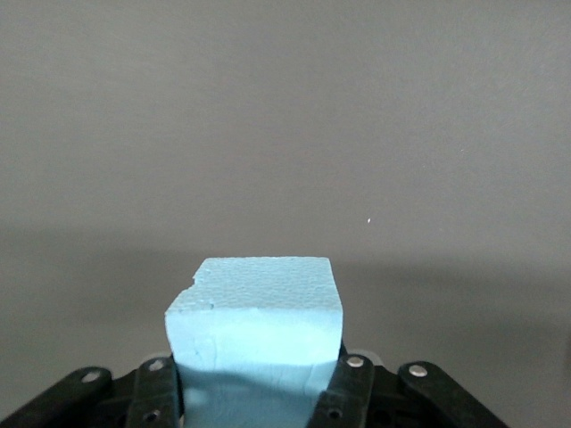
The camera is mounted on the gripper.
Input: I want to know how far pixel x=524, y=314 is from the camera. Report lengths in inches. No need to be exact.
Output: 15
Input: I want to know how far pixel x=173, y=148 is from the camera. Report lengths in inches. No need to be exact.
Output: 13
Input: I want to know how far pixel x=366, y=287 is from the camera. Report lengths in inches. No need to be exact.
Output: 15
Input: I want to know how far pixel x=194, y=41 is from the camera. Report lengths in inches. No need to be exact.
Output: 13
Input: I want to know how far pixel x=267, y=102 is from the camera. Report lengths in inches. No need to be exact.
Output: 13
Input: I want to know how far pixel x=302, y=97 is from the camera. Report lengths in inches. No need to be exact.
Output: 13
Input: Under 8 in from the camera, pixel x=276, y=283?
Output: yes
